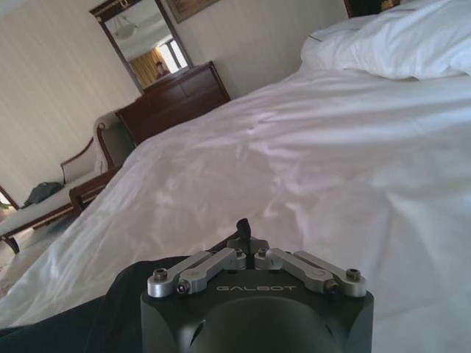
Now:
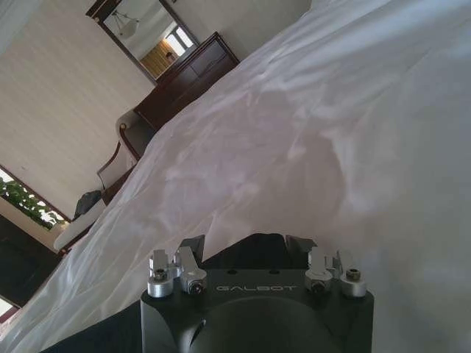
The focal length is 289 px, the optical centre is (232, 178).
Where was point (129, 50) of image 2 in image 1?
[123, 52]
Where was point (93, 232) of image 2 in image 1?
[75, 233]
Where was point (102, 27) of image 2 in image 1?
[102, 27]
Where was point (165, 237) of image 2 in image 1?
[158, 254]
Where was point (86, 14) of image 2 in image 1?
[89, 11]
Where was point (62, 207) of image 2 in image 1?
[12, 191]
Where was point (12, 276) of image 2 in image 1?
out of view
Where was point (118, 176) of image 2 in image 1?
[84, 174]
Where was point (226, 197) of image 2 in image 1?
[213, 233]
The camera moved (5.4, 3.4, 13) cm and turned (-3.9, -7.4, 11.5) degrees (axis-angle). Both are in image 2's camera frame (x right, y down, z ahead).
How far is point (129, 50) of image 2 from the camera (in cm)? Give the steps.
In image 1: (123, 52)
Lens distortion: small
Without the rotation = (123, 52) rotated by (3.9, 7.4, -11.5) degrees = (137, 55)
Disparity in x = 137 - 129 = 8 px, too small to triangulate
Estimated depth ≈ 313.6 cm
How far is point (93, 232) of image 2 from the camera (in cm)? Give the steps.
In image 1: (75, 233)
Lens distortion: small
Without the rotation = (75, 233) rotated by (3.9, 7.4, -11.5) degrees = (133, 235)
Disparity in x = 133 - 93 = 40 px
Pixels from centre = 133 - 232 = -99 px
Depth = (focal length · move right - pixels from centre · move ahead) / disparity = (289 · 5.4 - (-99) · 13) / 40 = (1560.6 - (-1287)) / 40 = 2847.6 / 40 = 71.2 cm
